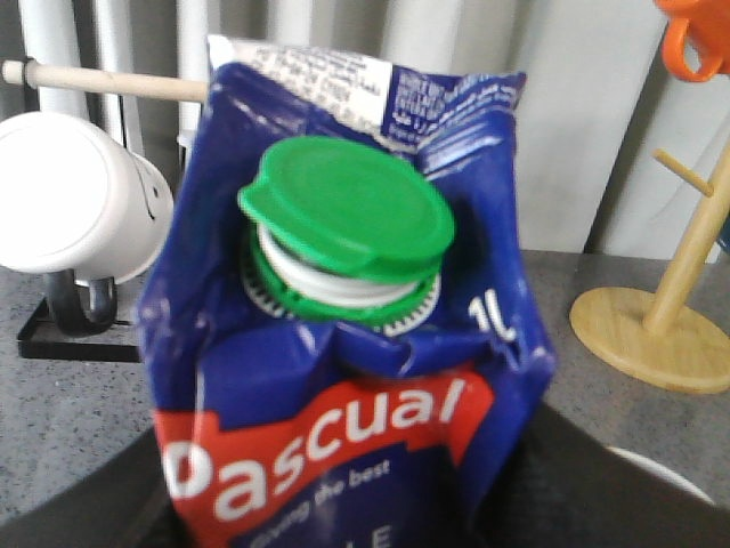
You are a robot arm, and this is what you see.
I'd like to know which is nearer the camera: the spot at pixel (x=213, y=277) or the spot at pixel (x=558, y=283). the spot at pixel (x=213, y=277)
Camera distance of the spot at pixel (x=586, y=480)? around 69 millimeters
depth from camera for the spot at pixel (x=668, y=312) around 439 millimeters
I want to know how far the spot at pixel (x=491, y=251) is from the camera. around 83 millimeters
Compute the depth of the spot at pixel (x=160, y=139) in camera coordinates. around 512 millimeters
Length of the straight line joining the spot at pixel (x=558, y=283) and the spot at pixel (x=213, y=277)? around 494 millimeters
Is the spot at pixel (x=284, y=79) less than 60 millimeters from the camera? no
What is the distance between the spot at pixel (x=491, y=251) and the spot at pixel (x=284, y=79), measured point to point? around 51 millimeters
